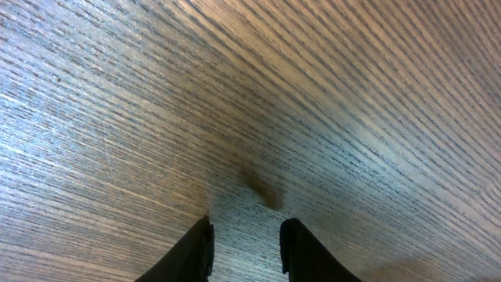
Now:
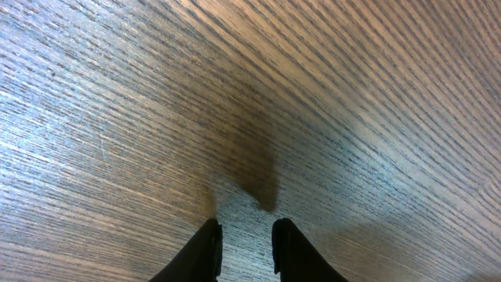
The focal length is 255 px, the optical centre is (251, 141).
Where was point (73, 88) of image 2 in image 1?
[78, 94]
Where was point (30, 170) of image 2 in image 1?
[36, 174]
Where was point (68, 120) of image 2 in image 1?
[73, 124]
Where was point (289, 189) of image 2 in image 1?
[291, 192]
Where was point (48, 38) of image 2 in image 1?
[54, 45]
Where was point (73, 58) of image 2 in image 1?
[79, 64]
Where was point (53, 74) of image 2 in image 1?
[59, 79]
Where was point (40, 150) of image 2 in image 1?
[45, 154]
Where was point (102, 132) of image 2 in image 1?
[106, 137]
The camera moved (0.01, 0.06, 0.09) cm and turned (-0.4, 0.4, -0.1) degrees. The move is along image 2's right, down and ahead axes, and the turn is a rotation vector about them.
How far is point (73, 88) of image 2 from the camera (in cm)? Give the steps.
In image 1: (78, 94)
Lens distortion: small
With the camera's turn undone = (78, 94) rotated by (0.4, -0.4, 0.1) degrees = (75, 92)
Shift in y = 92 − 88 = 4 px, too small to triangulate
Depth ≈ 7.1 cm
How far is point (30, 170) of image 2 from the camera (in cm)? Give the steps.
In image 1: (36, 174)
Lens distortion: small
With the camera's turn undone = (36, 174) rotated by (0.4, -0.4, 0.1) degrees = (33, 172)
Shift in x = 33 − 30 = 3 px, too small to triangulate
Depth ≈ 7.7 cm
